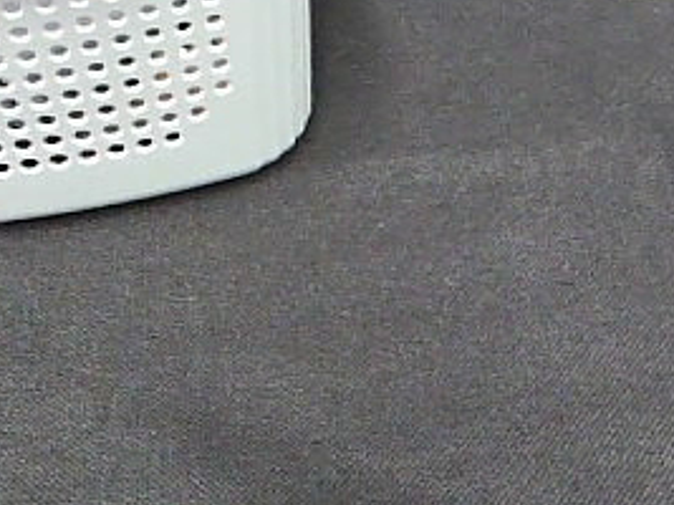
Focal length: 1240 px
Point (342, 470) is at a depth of 40 cm.
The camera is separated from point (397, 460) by 40 cm.
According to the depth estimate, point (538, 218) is 46 cm from the camera.
